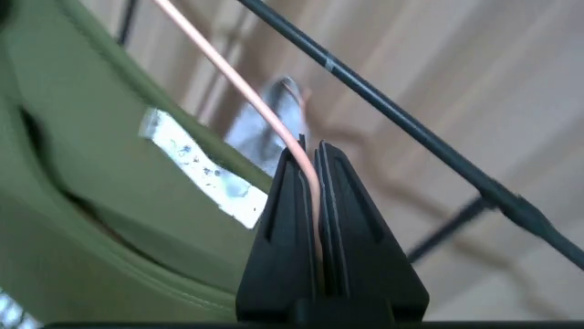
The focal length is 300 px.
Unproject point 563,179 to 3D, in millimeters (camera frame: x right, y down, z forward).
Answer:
(479, 22, 525)

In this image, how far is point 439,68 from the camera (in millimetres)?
555

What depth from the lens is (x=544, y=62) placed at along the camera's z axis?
1.613 feet

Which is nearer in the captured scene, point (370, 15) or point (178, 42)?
point (370, 15)

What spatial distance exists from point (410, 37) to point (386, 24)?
0.179ft

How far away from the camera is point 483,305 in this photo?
0.659 meters

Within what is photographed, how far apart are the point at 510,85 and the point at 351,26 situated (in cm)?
31.1

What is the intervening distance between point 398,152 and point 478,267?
29.8cm

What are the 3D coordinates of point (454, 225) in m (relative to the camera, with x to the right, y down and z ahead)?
(0.243, 0.088, 0.446)

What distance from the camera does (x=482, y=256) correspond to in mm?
623

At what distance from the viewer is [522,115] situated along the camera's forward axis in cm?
52.5

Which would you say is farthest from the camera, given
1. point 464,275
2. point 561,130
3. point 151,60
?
point 151,60

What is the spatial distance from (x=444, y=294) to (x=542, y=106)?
17.57 inches

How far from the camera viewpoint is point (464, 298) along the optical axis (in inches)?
26.41

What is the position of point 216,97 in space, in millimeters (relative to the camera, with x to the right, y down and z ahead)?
(-195, -177, 760)

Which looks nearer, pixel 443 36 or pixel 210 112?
pixel 443 36

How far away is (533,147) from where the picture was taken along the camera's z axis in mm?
529

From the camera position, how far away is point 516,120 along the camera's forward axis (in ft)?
1.744

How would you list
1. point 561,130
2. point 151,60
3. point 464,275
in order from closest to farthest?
point 561,130, point 464,275, point 151,60

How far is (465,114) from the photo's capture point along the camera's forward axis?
1.882 feet

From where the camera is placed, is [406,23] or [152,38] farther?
[152,38]

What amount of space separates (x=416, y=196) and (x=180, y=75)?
738 mm

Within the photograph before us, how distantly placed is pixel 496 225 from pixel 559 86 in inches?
10.69
